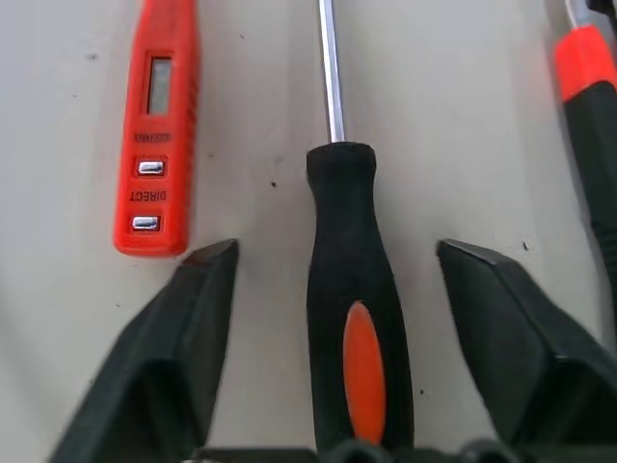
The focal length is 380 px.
**Question:** How far does the point at 342,198 lie from the point of view of this shot? No need to be exact.
**Answer:** ~93 mm

**Question:** Figure out whether the point at 279,76 or the point at 338,311 is nearer the camera.
**Answer:** the point at 338,311

**Question:** The point at 551,282 nearer to the lens than the black-and-orange screwdriver at 355,338? Return a boolean.
**Answer:** false

**Question:** How far is the black-and-orange screwdriver at 355,338 located from the point at 551,282? No need to be exact.
**Answer:** ~62 mm

